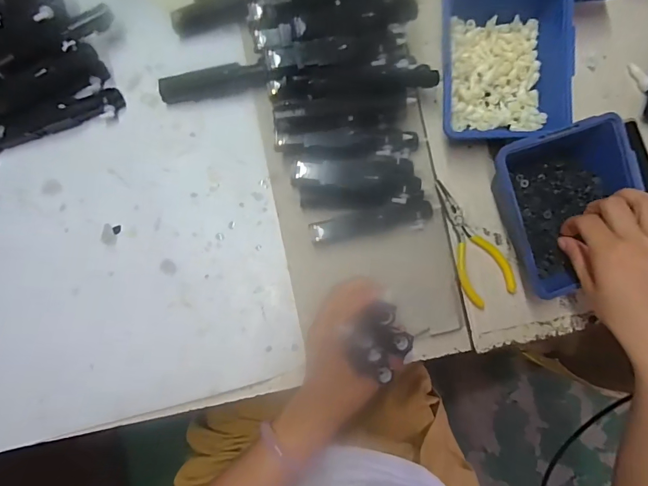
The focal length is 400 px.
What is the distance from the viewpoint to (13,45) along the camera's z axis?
37.1cm

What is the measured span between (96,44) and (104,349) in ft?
0.995

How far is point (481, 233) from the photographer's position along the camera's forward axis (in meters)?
0.392

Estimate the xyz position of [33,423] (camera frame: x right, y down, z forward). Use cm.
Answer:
(-26.3, 16.4, 38.0)

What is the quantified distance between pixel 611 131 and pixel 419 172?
0.566 feet

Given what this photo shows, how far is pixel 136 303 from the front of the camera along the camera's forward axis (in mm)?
393

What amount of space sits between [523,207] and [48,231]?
0.455 meters

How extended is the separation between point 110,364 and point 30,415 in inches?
3.19

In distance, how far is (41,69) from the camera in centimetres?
38.3

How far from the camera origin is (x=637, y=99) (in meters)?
0.398

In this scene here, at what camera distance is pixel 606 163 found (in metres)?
0.354

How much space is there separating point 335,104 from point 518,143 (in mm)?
166

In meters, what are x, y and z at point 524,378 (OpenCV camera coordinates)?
(0.551, 0.370, 1.061)

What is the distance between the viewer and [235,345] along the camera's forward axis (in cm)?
38.6

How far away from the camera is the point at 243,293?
39.7 cm

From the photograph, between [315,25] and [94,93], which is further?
[94,93]

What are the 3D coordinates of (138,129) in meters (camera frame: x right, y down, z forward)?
(-0.186, -0.115, 0.416)

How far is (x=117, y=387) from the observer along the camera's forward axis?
0.383 metres

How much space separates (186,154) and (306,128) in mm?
131
